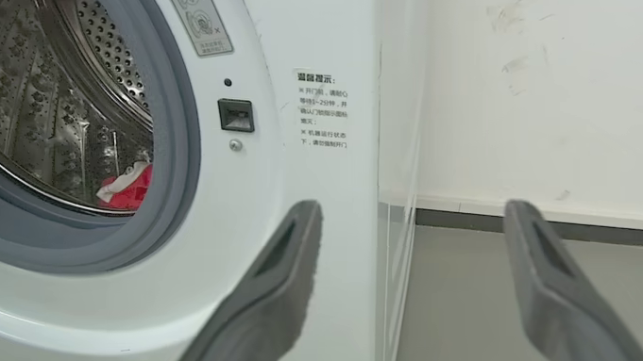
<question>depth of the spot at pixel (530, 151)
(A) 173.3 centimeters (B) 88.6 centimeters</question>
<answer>B</answer>
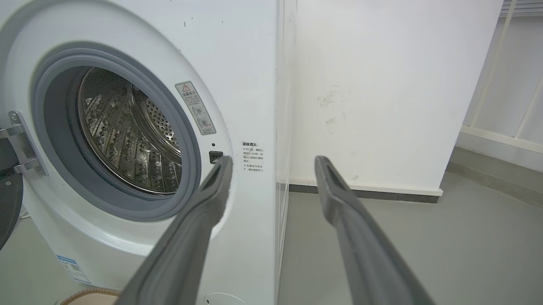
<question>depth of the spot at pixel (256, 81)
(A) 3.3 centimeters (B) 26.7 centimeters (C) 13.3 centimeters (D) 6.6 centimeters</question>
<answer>B</answer>
